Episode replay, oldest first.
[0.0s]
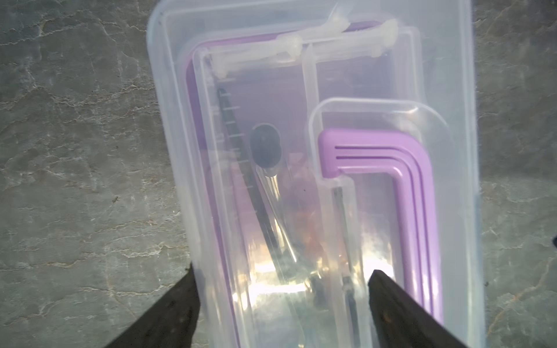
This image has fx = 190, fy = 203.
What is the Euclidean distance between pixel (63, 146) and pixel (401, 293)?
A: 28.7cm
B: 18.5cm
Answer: A
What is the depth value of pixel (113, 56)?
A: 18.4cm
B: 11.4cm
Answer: A
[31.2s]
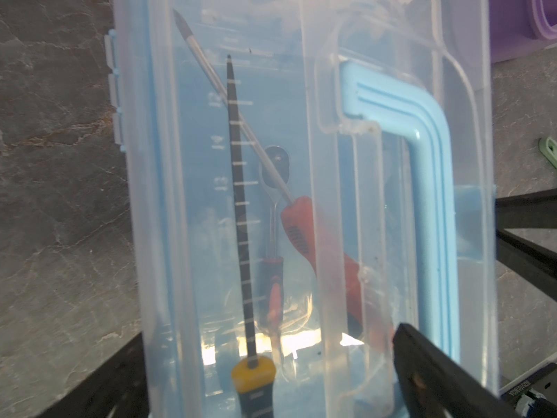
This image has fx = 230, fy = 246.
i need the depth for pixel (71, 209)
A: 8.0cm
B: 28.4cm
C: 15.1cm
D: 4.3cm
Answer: C
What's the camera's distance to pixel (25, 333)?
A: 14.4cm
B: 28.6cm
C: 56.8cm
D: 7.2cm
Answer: A
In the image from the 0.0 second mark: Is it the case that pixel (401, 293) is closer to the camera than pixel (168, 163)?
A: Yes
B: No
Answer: A
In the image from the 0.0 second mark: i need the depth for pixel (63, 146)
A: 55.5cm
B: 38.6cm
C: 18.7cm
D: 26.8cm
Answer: C
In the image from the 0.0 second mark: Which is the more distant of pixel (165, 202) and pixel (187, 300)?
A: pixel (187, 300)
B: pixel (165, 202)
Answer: B
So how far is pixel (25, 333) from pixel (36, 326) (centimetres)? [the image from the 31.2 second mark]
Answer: 0.7cm
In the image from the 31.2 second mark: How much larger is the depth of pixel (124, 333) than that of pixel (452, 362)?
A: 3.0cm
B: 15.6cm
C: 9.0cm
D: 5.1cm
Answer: C
